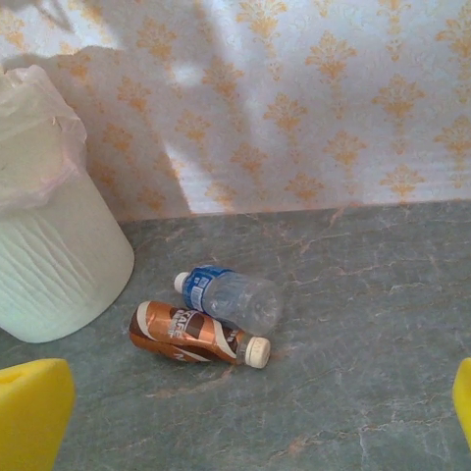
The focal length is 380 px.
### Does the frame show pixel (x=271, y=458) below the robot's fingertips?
Yes.

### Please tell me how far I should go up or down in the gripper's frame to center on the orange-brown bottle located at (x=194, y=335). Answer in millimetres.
Down: 215 millimetres.

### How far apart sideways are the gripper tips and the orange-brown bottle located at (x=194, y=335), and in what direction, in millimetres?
Left: 75 millimetres.

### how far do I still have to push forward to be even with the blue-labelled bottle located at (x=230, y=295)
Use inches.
11.3 inches.

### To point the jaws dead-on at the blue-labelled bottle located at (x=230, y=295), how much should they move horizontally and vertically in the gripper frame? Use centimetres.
Left: 3.6 centimetres; down: 17.9 centimetres.

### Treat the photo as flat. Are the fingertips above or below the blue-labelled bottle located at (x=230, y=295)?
Below.

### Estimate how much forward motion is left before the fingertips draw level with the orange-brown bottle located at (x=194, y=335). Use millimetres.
262 millimetres.

